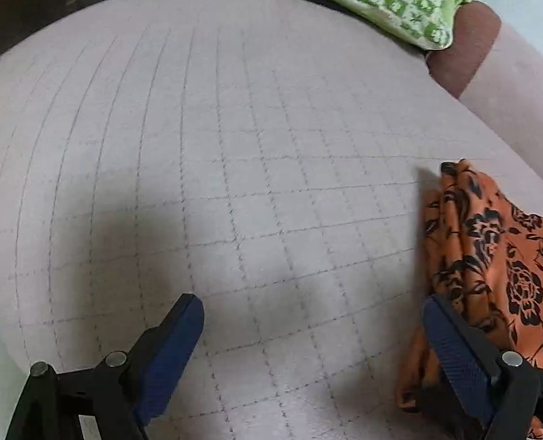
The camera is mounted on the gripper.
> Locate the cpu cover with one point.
I can't see the cpu cover here.
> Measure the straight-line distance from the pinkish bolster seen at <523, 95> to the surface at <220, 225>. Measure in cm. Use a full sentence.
In the real scene, the pinkish bolster seen at <523, 95> and the surface at <220, 225> are separated by 67.6 centimetres, point to point.
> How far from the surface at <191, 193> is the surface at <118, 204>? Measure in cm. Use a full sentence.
A straight line from the surface at <118, 204> to the surface at <191, 193> would be 5.1 centimetres long.
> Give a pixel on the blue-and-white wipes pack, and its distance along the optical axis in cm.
I can't tell, because I don't see any blue-and-white wipes pack.
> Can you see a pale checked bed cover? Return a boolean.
True
